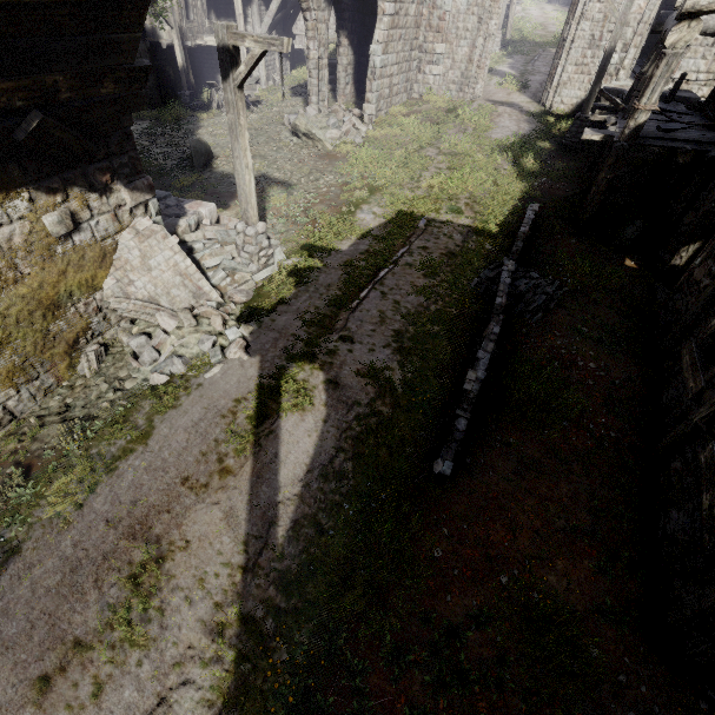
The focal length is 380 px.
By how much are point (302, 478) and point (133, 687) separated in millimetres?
2883

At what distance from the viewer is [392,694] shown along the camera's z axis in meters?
4.19

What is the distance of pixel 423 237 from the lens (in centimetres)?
1079

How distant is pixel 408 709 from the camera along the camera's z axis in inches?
160

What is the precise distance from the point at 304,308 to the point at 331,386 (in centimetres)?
235

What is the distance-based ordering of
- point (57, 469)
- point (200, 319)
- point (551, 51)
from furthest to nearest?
1. point (551, 51)
2. point (200, 319)
3. point (57, 469)

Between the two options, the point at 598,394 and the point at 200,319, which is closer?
the point at 598,394

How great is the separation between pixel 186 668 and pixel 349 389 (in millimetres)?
4363

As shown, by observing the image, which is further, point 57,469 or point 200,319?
point 200,319

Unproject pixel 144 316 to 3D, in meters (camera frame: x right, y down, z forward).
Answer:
(-4.46, -0.86, 7.80)

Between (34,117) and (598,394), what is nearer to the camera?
(34,117)

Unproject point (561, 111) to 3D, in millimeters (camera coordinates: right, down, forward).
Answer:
(9917, -12006, 18567)

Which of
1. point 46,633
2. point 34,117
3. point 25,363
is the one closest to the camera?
point 46,633

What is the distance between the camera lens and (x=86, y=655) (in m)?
4.25

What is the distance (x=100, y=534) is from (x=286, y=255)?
293 inches

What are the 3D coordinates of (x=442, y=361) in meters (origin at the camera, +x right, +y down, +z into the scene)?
(1.70, 0.07, 7.61)

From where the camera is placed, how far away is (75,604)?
4571mm

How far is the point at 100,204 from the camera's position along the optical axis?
268 inches

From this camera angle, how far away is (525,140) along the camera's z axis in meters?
15.7

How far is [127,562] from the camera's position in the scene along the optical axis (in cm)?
493

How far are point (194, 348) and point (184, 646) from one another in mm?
4892

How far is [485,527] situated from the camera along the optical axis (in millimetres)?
5474

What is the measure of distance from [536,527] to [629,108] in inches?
476
